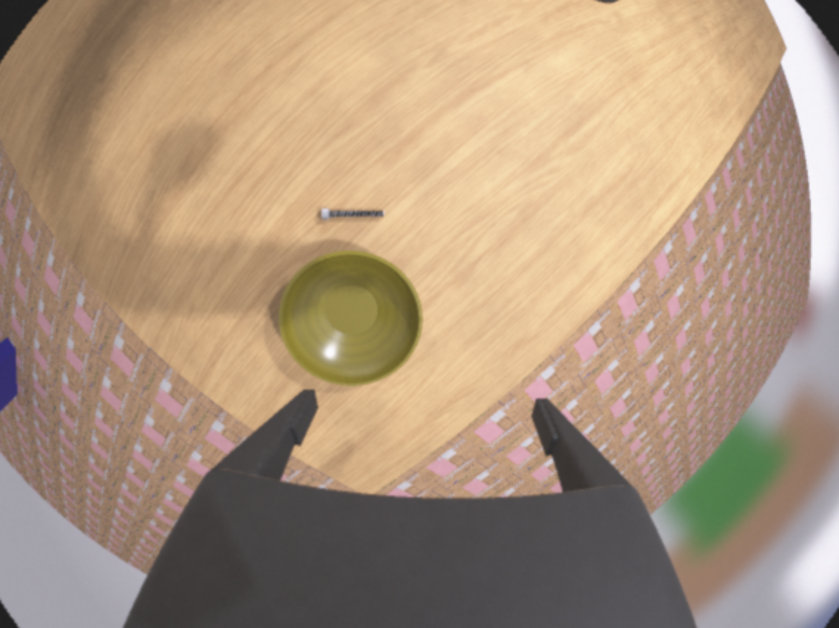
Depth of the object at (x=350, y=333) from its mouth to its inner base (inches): 1.1
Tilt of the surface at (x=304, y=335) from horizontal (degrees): 42
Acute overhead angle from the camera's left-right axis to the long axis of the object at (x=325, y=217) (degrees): 3
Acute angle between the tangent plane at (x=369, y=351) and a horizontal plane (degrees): 36
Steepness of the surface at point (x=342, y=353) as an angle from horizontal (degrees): 35
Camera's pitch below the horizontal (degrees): 67
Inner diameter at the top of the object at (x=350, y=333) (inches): 3.9
